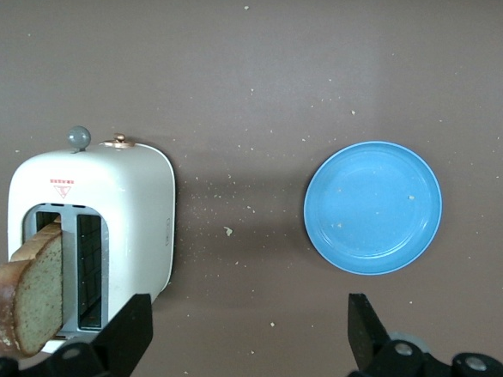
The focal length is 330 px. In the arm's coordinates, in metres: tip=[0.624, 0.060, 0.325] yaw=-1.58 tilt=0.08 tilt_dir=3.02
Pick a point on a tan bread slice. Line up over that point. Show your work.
Tan bread slice: pixel (27, 282)
Spot straight below the gripper: (267, 178)
Error right in the image ≈ -0.209 m
Error up in the image ≈ -0.049 m
Image right, in the arm's axes = (cos(yaw), sin(yaw)) = (cos(-1.58), sin(-1.58)) = (-0.009, -1.000)
Image up, in the arm's axes = (-sin(yaw), cos(yaw)) = (1.000, -0.009)
Move = error right × image right + error up × image up = -0.209 × (-0.009, -1.000) + (-0.049) × (1.000, -0.009) = (-0.047, 0.209) m
Target = tip + move = (0.624, 0.060) + (-0.047, 0.209) = (0.577, 0.269) m
Distance to move = √((-0.047)² + 0.209²) = 0.214 m
Lined up already (within 0.02 m)? 0.214 ≥ 0.02, so no
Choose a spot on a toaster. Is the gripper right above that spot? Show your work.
Toaster: pixel (110, 191)
Spot straight below the gripper: (267, 178)
Error right in the image ≈ -0.153 m
Error up in the image ≈ 0.020 m, ignoring height (the point only appears below the landing spot because of the viewpoint)
Image right, in the arm's axes = (cos(yaw), sin(yaw)) = (cos(-1.58), sin(-1.58)) = (-0.009, -1.000)
Image up, in the arm's axes = (-sin(yaw), cos(yaw)) = (1.000, -0.009)
Move = error right × image right + error up × image up = -0.153 × (-0.009, -1.000) + 0.020 × (1.000, -0.009) = (0.021, 0.153) m
Target = tip + move = (0.624, 0.060) + (0.021, 0.153) = (0.645, 0.213) m
Distance to move = √(0.021² + 0.153²) = 0.154 m
Lined up (within 0.02 m)? 0.154 ≥ 0.02, so no
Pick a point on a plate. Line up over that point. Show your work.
Plate: pixel (373, 204)
Spot straight below the gripper: (267, 178)
Error right in the image ≈ 0.157 m
Error up in the image ≈ -0.043 m
Image right, in the arm's axes = (cos(yaw), sin(yaw)) = (cos(-1.58), sin(-1.58)) = (-0.009, -1.000)
Image up, in the arm's axes = (-sin(yaw), cos(yaw)) = (1.000, -0.009)
Move = error right × image right + error up × image up = 0.157 × (-0.009, -1.000) + (-0.043) × (1.000, -0.009) = (-0.044, -0.157) m
Target = tip + move = (0.624, 0.060) + (-0.044, -0.157) = (0.580, -0.097) m
Distance to move = √((-0.044)² + (-0.157)²) = 0.163 m
Lined up already (within 0.02 m)? 0.163 ≥ 0.02, so no
